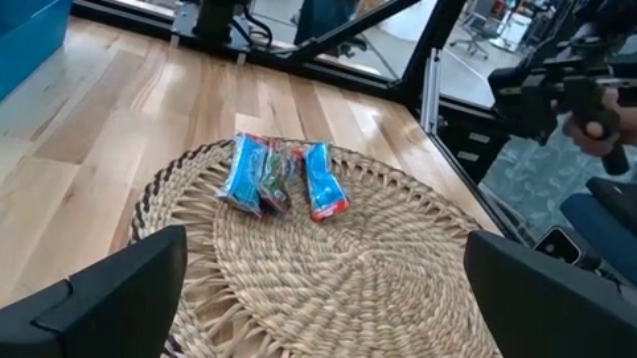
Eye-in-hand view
In terms of distance from the camera, by what margin does the point at 50,147 exceed the point at 57,295? In mm, please. Leave out the unit. 289
Which is farther from the spot the photo was taken from, the point at 578,229 or the point at 301,324? point at 578,229
Which one is deeper in the image, the point at 284,325 or the point at 522,251? point at 284,325
Give the depth of the point at 496,299 relative to the camera. In mm, please. Leave out the unit. 97
How much is the distance from the point at 578,229 to the point at 57,295? In mm, please. Leave out the unit. 1797
